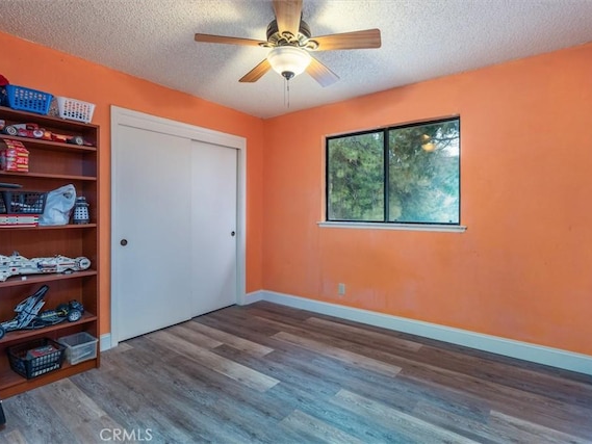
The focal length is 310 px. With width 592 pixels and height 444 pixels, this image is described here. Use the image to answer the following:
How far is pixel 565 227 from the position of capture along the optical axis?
7.74 feet

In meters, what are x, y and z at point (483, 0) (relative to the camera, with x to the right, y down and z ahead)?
(1.11, -1.31, 1.84)

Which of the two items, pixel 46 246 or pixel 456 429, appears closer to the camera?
pixel 456 429

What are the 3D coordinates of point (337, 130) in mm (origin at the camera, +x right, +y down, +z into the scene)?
(484, -1059, 3626)

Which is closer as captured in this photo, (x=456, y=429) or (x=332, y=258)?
(x=456, y=429)

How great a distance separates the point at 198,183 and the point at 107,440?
2528 millimetres

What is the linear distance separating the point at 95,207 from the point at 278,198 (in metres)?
2.17

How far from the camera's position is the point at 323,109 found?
3.74 metres

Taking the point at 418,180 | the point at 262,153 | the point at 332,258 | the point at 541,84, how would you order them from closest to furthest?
the point at 541,84, the point at 418,180, the point at 332,258, the point at 262,153

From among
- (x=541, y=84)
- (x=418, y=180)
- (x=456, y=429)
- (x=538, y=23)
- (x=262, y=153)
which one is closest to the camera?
(x=456, y=429)

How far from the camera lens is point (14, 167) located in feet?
6.78

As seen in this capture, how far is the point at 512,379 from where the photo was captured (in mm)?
2235

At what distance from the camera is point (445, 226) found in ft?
9.48

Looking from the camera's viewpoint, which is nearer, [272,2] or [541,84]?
[272,2]

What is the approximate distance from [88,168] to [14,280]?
38.4 inches

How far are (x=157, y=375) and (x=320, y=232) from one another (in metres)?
2.21

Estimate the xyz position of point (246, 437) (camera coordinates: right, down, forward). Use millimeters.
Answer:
(-269, 1165, 1704)

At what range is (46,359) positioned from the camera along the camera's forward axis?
2201 mm

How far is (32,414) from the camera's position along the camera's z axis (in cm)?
190

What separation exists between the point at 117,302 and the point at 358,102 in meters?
3.14

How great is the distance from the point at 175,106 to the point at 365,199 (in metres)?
2.25

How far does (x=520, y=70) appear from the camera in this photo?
2521 millimetres

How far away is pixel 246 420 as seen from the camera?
6.04 feet
